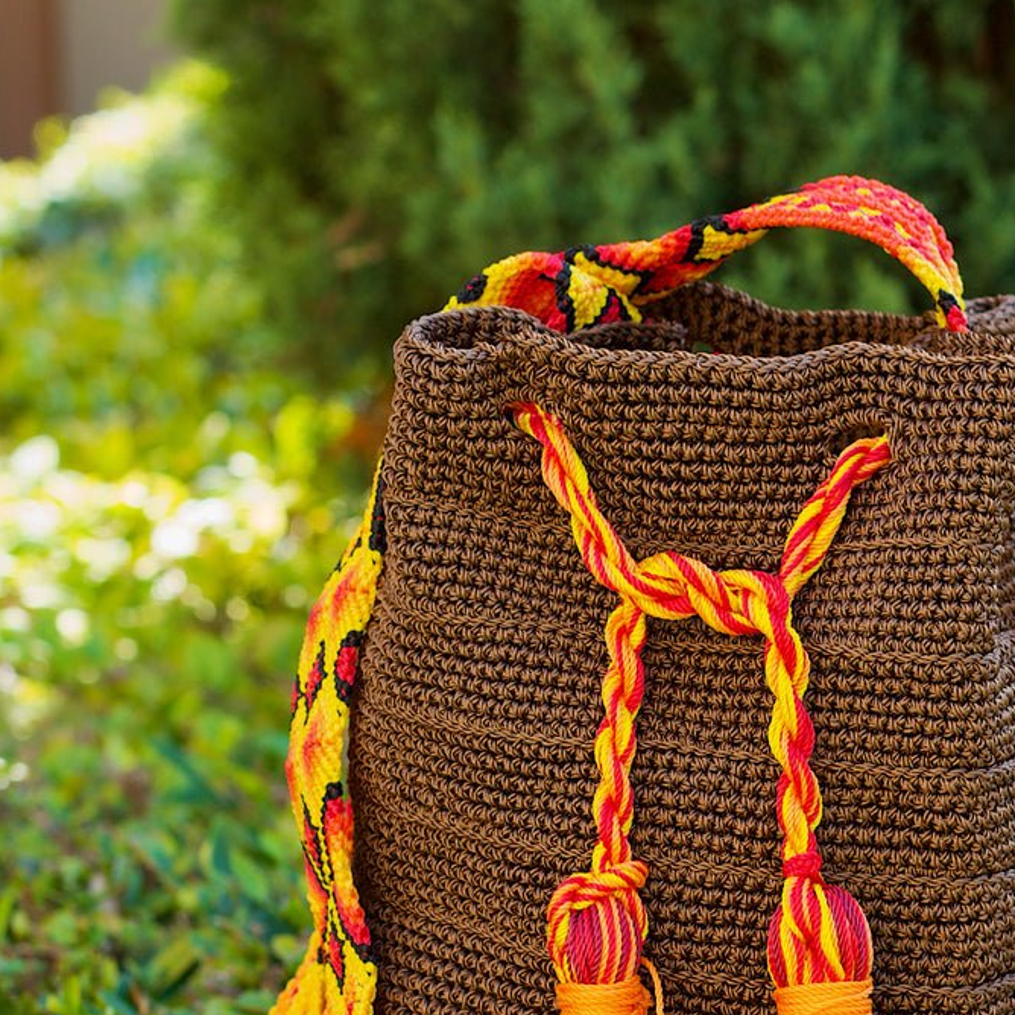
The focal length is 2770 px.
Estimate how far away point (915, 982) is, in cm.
71.2
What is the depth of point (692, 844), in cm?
71.1
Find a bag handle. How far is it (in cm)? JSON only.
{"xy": [704, 251], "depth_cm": 78.3}
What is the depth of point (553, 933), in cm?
71.0
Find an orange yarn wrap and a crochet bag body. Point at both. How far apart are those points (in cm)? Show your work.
Orange yarn wrap: pixel (825, 1002), depth: about 69.1 cm
Crochet bag body: pixel (892, 774), depth: about 70.1 cm
Gap in the image plane: about 6.0 cm
Depth gap = 70.1 - 69.1 = 1.0 cm
Total distance = sqrt(gap in the image plane^2 + depth gap^2) = sqrt(6.0^2 + 1.0^2) = 6.1 cm
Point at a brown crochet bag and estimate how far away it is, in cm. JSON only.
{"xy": [901, 827], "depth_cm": 70.4}
